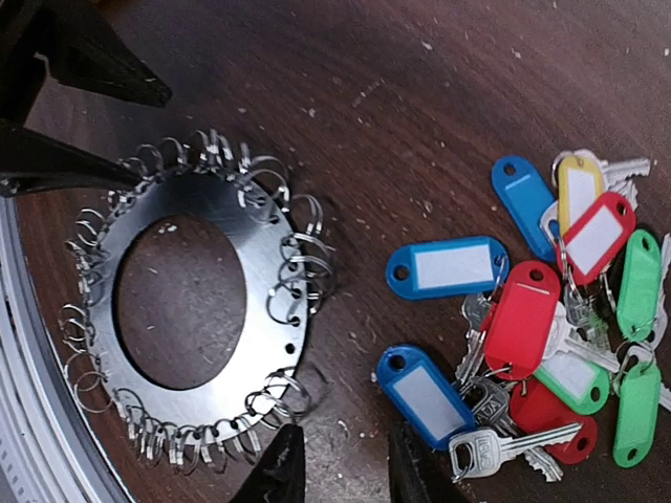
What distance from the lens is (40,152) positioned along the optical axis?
0.325ft

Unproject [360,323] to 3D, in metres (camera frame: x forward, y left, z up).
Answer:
(0.139, -0.008, -0.030)

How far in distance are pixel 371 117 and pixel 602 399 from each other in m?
0.16

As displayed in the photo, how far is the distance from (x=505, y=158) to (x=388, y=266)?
0.07 metres

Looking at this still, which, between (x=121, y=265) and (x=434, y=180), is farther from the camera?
(x=121, y=265)

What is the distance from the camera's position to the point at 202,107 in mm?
180

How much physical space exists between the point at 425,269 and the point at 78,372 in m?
0.20

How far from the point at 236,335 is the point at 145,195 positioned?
9.5 centimetres

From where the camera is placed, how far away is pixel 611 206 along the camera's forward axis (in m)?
0.12

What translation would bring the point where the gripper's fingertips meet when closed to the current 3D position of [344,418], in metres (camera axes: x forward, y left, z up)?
(0.040, 0.000, -0.014)

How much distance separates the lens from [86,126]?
0.677 feet

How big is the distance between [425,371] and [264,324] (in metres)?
0.07

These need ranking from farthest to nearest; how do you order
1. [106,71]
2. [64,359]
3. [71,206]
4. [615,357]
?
[71,206] > [64,359] > [106,71] > [615,357]

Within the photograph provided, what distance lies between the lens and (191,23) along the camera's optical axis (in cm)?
20.4

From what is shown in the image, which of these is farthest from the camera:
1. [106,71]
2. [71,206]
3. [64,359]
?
[71,206]

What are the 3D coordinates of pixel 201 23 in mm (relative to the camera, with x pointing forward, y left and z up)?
(201, 96, 156)

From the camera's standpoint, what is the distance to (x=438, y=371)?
122mm

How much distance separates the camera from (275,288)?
0.482ft

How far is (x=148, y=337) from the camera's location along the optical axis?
0.522ft

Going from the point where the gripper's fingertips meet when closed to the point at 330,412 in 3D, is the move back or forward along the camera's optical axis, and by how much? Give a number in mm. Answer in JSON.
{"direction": "forward", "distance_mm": 42}

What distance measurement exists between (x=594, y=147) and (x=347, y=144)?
0.386 feet

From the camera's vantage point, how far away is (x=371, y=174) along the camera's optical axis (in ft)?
0.49

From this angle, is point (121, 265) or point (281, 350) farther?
point (121, 265)

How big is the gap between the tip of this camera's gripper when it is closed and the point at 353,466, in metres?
0.05

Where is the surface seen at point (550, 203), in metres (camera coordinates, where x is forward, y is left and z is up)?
(0.130, -0.088, 0.019)

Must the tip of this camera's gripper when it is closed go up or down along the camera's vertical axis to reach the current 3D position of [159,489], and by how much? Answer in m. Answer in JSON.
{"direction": "down", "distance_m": 0.072}
